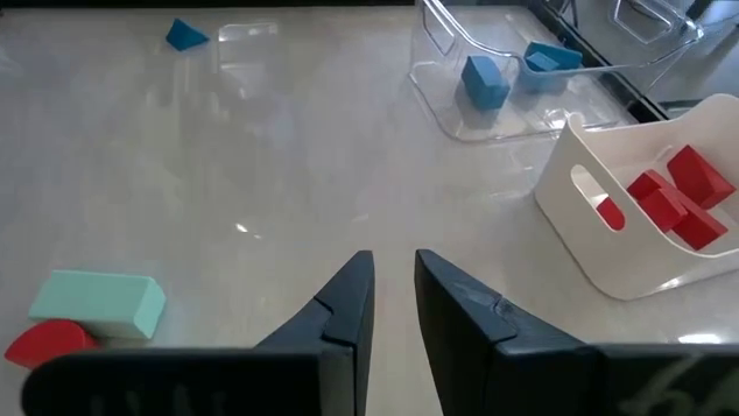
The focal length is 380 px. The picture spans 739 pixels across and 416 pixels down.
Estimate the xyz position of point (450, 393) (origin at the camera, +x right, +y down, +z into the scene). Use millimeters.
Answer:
(17, 39, 80)

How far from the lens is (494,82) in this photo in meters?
0.393

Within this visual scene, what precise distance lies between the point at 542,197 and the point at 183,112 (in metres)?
0.345

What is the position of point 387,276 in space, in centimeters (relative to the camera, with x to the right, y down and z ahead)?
(1.3, 5.1, 28.3)

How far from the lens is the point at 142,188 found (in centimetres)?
30.7

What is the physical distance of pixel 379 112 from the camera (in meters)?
0.397

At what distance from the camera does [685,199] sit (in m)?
0.325

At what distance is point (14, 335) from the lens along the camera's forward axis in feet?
0.759

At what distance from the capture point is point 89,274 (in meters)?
0.230

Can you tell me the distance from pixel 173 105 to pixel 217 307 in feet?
0.731

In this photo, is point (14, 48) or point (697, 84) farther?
point (697, 84)

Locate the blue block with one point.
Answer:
(184, 34)

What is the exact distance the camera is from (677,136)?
1.184ft

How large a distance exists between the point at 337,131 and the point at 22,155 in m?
0.269

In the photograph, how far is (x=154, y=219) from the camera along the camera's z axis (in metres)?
0.291

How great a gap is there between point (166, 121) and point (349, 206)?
19.7 cm

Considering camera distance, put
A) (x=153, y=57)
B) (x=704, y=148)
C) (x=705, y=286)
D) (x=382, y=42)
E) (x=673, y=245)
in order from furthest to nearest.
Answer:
(x=382, y=42) → (x=153, y=57) → (x=704, y=148) → (x=705, y=286) → (x=673, y=245)

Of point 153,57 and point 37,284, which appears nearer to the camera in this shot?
point 37,284
